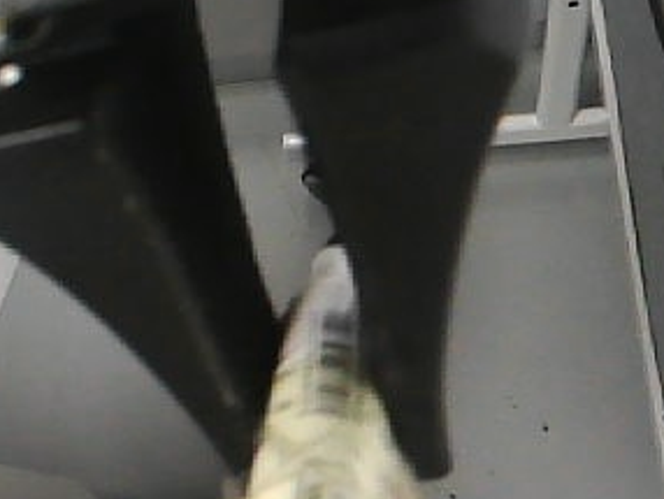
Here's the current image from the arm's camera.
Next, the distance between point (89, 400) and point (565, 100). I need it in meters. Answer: approx. 0.587 m
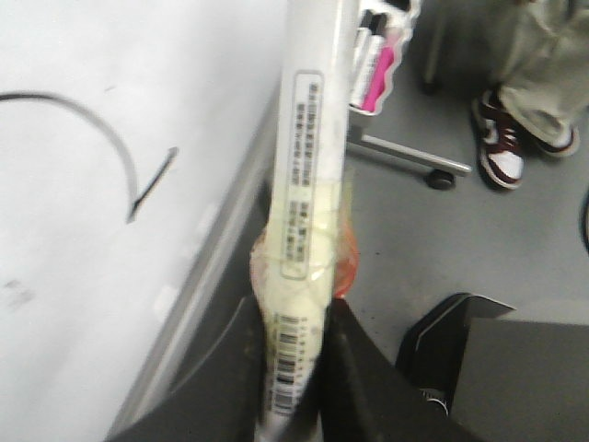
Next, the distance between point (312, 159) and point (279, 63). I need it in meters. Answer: approx. 0.220 m
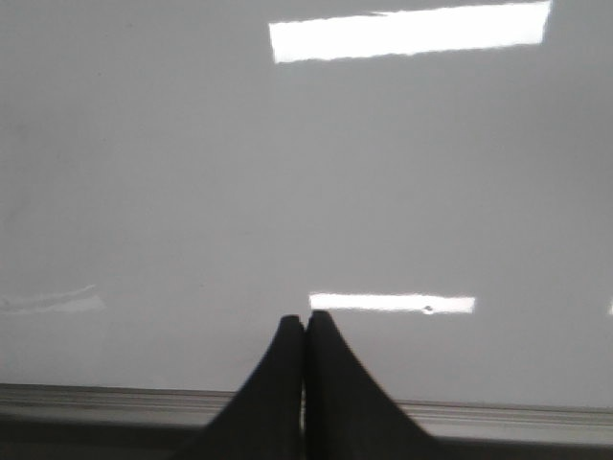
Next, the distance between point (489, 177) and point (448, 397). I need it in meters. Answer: approx. 0.123 m
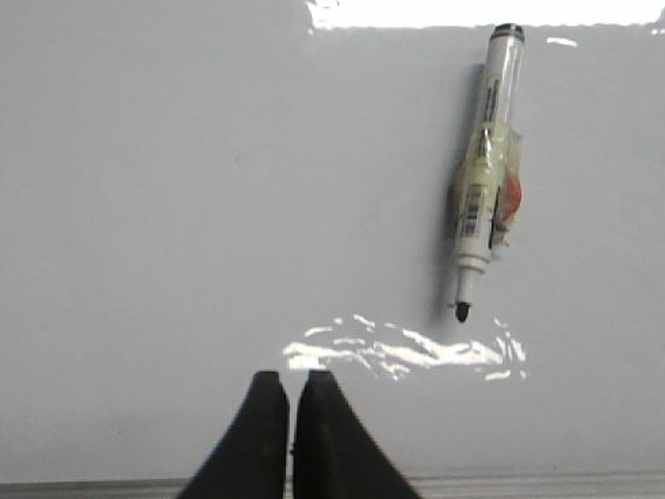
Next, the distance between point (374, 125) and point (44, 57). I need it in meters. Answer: approx. 0.150 m
